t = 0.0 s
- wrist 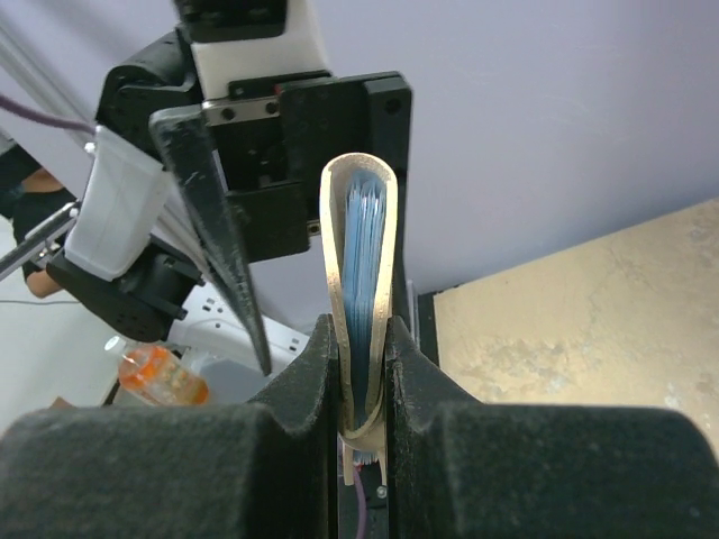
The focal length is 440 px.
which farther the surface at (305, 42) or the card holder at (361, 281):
the surface at (305, 42)
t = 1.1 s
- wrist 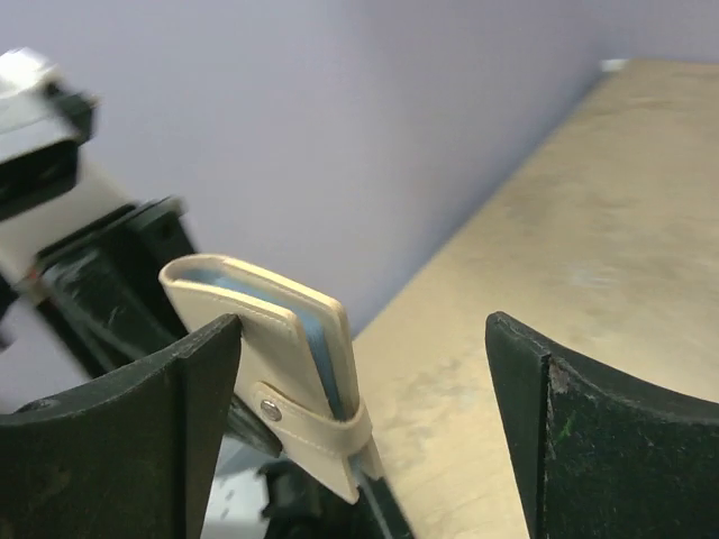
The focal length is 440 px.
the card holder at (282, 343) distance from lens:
14.3 centimetres
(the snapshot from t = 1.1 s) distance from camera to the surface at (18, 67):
17.0 centimetres
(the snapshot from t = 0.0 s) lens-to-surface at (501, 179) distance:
66.6 centimetres
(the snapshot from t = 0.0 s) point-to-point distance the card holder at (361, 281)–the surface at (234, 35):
13.1 centimetres
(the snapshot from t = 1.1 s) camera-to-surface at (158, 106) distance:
51.9 centimetres
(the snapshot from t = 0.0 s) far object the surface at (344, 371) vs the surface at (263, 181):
the surface at (263, 181)
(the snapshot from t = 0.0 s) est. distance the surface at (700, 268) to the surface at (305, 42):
59.2 centimetres
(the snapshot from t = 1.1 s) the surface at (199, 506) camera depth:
11.1 centimetres
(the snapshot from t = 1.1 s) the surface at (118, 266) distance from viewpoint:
19.8 centimetres
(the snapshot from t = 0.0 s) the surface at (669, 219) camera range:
64.0 centimetres
